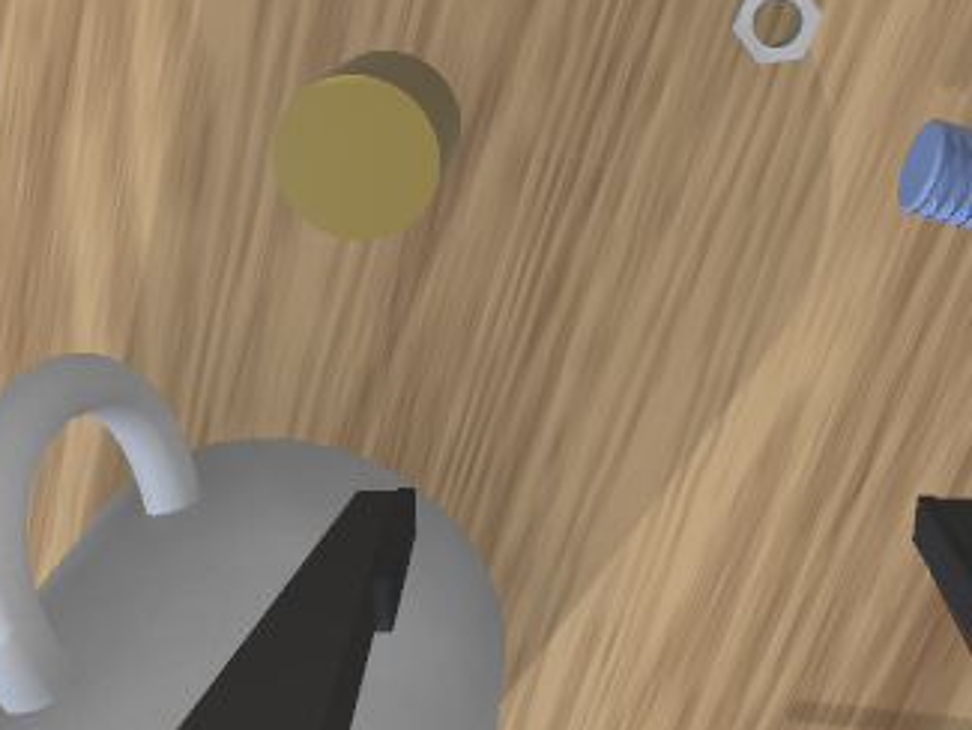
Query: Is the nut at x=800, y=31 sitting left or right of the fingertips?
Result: right
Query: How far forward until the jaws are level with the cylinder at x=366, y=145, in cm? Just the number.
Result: 5.0
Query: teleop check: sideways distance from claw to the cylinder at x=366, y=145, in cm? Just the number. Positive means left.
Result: 4.2
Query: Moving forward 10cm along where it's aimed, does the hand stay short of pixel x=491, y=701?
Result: no
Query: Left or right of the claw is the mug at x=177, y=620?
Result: left
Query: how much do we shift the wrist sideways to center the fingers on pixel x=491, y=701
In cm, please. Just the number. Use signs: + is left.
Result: 2.5
